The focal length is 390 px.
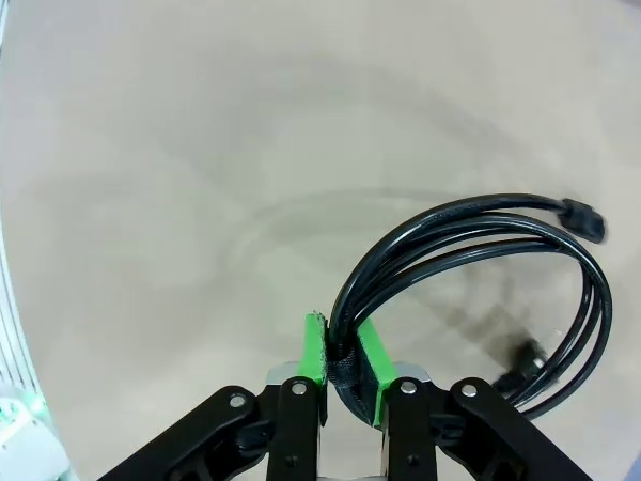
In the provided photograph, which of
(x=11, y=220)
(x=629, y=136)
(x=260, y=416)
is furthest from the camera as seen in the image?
(x=11, y=220)

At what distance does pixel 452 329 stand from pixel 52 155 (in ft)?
0.959

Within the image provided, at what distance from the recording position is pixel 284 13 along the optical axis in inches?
7.51

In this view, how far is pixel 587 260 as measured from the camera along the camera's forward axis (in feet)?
0.457

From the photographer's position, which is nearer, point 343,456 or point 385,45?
point 385,45

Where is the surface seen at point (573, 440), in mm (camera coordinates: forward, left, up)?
(248, -216, -171)

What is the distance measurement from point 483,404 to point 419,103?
0.161 meters

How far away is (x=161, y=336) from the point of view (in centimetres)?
24.4

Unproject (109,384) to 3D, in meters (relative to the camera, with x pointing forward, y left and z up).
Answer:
(0.261, 0.168, -0.113)

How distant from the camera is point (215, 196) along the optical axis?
0.218 meters

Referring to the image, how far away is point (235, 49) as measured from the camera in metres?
0.197

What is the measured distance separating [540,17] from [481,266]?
0.160 metres

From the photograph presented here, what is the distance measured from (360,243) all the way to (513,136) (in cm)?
11.0

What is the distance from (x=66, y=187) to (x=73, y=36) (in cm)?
10.5

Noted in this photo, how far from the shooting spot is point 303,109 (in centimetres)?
20.4

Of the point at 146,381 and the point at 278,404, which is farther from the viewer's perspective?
the point at 146,381

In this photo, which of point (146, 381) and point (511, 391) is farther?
point (146, 381)

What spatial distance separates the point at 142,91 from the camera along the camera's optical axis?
8.10 inches

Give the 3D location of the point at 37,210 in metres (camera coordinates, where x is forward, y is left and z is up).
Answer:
(0.229, 0.207, 0.023)

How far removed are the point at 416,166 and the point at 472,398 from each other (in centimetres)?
14.1

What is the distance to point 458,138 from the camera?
0.202 m

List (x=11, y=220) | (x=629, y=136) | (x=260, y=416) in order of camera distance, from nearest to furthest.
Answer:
(x=260, y=416), (x=629, y=136), (x=11, y=220)

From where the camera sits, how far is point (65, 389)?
0.269 meters
